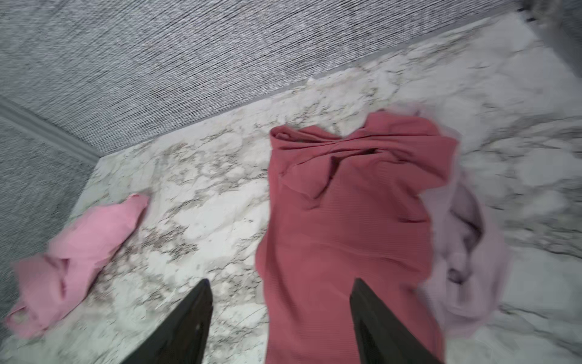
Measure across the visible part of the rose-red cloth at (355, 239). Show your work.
Physical size ≈ 17.6 cm
Endpoints: (265, 233), (430, 244)
Size in pixels = sqrt((430 - 265)^2 + (244 - 233)^2) = 165 px
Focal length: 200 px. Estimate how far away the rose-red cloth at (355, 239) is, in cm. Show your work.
Depth = focal length * physical size / size in pixels = 200 * 17.6 / 165 = 21.3 cm
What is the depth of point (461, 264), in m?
0.183
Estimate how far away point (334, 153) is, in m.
0.245
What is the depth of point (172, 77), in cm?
50.0
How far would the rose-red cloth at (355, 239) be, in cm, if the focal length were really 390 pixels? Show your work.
Depth = focal length * physical size / size in pixels = 390 * 17.6 / 165 = 41.6 cm
